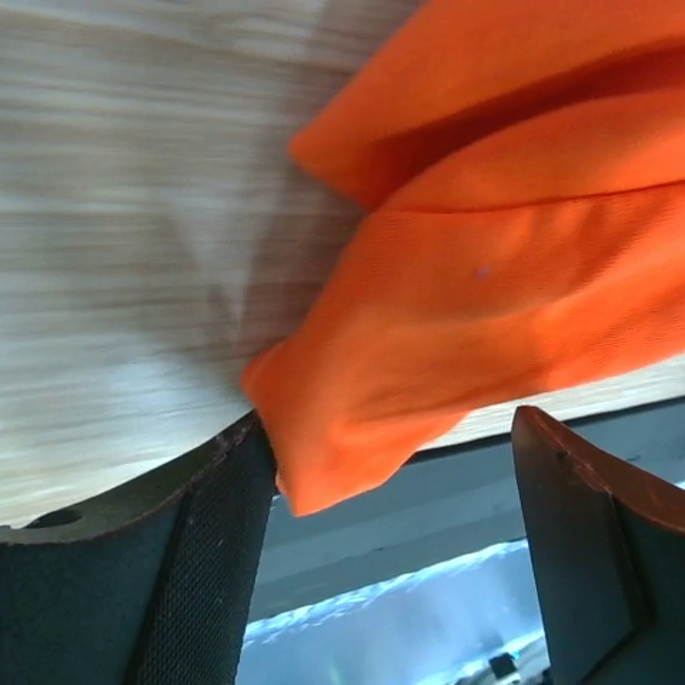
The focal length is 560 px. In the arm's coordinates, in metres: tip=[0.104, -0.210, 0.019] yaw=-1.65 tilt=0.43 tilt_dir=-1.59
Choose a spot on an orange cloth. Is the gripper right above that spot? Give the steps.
Orange cloth: pixel (568, 213)
Going straight down, the gripper lands at: (399, 414)
Error right in the image ≈ 0.027 m
Error up in the image ≈ 0.065 m
Image right, in the arm's axes = (cos(yaw), sin(yaw)) = (cos(-1.65), sin(-1.65)) = (-0.079, -0.997)
Image up, in the arm's axes = (-sin(yaw), cos(yaw)) = (0.997, -0.079)
Move = error right · image right + error up · image up = 0.027 · (-0.079, -0.997) + 0.065 · (0.997, -0.079) = (0.063, -0.032) m
New position = tip + move = (0.104, -0.210) + (0.063, -0.032) = (0.167, -0.242) m
Distance to move = √(0.063² + (-0.032)²) = 0.071 m
Lined up (within 0.02 m)? 0.071 ≥ 0.02, so no
